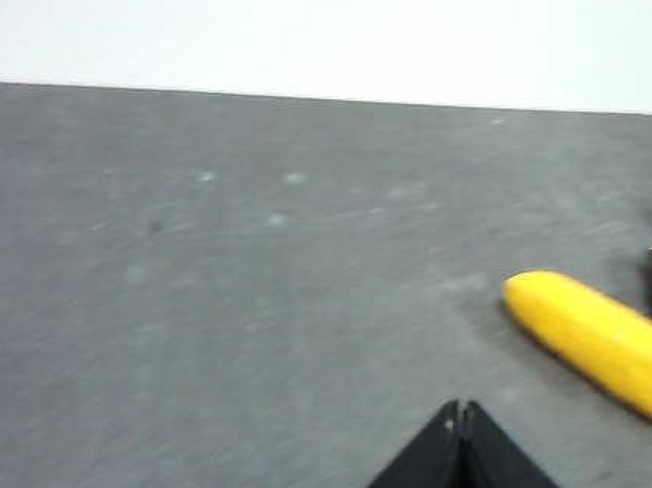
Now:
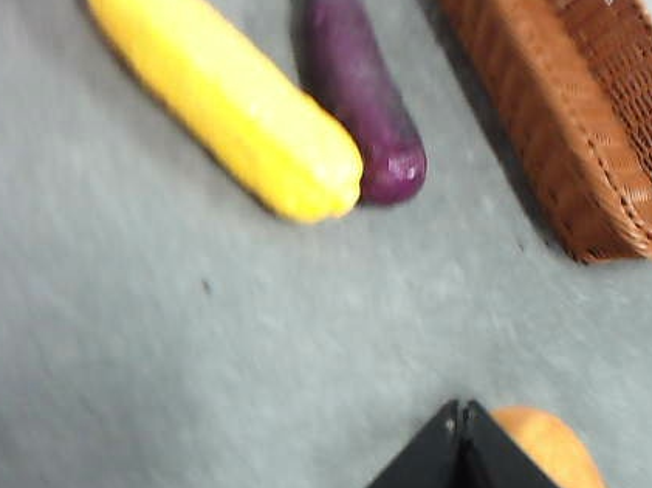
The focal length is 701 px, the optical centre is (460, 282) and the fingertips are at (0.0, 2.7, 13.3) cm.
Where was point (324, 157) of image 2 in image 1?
out of view
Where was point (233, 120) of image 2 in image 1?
[604, 347]
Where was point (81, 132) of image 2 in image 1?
[508, 381]
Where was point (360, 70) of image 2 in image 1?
out of view
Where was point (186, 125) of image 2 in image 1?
[575, 365]
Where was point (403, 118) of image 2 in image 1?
out of view
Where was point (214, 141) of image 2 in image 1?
[595, 369]
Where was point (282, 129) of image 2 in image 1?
[644, 345]
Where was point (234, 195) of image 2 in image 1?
[619, 412]
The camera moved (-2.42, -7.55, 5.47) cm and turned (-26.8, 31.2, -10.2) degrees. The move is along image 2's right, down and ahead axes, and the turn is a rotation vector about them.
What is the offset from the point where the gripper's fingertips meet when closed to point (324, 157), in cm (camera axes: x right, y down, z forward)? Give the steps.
Match in image 1: out of view, so can't triangulate
Depth by eye ≈ 28.3 cm
Right of the camera = (x - centre x) × depth / focal length = (324 - 460) × 28.3 / 701 = -5.5 cm
Down from the camera = (y - centre y) × depth / focal length = (157 - 282) × 28.3 / 701 = -5.0 cm
From the fingertips = (right, down, depth) - fingertips = (-5.5, -5.0, 28.3) - (0.0, 2.7, 13.3) = (-5.5, -7.7, 15.0) cm
Between the fingers? no
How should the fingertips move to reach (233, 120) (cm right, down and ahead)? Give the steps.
Match in image 1: (604, 347)
Lens distortion: small
With the camera's turn undone = (604, 347) rotated by (26.8, -31.2, 10.2) degrees = (219, -16)
Parallax in y = -16 - 120 = -136 px
Pixels from centre = -16 - 282 = -298 px
Depth = (focal length × move down - pixels from centre × move ahead) / parallax = (701 × (-7.55) - (-298) × 5.47) / (-136) = (-5292.55 - (-1630.06)) / (-136) = -3662.49 / (-136) = 26.9 cm
Right of the camera = (x - centre x) × depth / focal length = (233 - 460) × 26.9 / 701 = -8.7 cm
Down from the camera = (y - centre y) × depth / focal length = (120 - 282) × 26.9 / 701 = -6.2 cm
From the fingertips = (right, down, depth) - fingertips = (-8.7, -6.2, 26.9) - (0.0, 2.7, 13.3) = (-8.7, -8.9, 13.6) cm
Between the fingers? no
